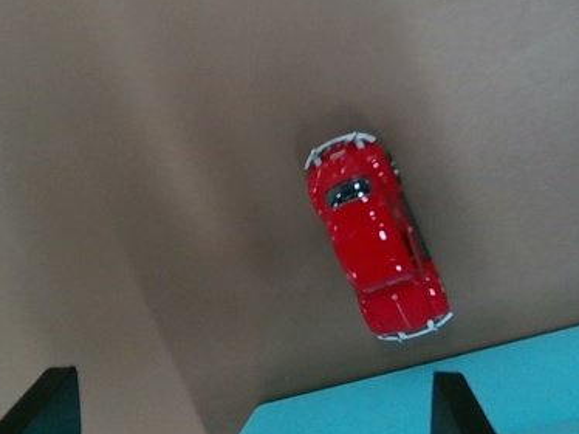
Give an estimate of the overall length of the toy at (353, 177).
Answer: ~11.4 cm.
